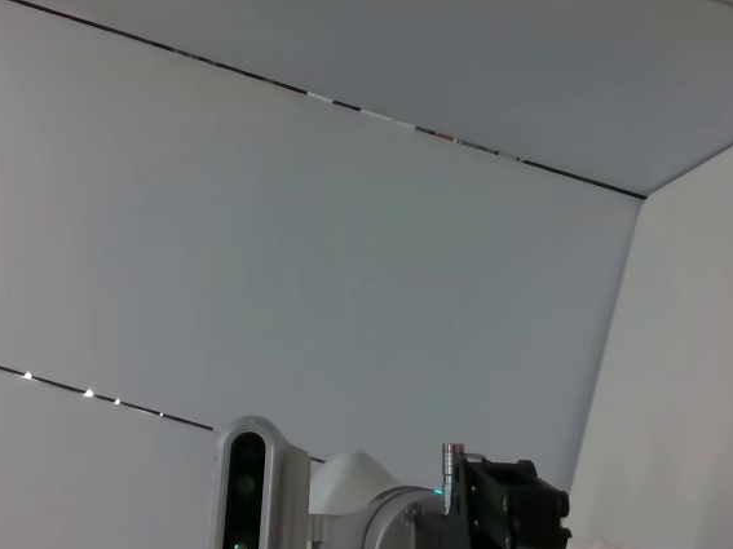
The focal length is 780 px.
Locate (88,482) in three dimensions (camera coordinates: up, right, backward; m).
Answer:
(-0.227, -0.303, -0.868)

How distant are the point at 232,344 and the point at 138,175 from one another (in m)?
0.23

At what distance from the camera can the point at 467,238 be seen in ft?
3.03

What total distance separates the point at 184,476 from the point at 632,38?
2.080 feet

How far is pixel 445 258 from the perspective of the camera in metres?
0.92

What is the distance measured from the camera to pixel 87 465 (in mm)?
870

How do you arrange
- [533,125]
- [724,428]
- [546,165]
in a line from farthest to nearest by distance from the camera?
[546,165]
[533,125]
[724,428]

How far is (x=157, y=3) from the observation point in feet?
2.70

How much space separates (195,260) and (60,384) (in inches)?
7.90

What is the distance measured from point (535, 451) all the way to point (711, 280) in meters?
0.30

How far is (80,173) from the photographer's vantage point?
2.992ft

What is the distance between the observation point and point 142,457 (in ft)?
2.87

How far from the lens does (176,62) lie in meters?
0.93

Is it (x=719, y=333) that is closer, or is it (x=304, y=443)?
(x=719, y=333)

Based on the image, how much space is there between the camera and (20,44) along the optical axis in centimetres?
92.9

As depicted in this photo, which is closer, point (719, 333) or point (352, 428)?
point (719, 333)

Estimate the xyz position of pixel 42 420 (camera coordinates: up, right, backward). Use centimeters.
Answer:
(-16.1, -35.7, -87.4)

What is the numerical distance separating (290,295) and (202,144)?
0.21 meters

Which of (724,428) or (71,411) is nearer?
(724,428)

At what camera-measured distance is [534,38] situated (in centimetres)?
65.8

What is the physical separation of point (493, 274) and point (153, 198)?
0.41 meters

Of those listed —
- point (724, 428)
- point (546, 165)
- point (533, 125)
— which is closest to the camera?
point (724, 428)

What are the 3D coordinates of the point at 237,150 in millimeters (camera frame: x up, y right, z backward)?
(146, -152, -920)
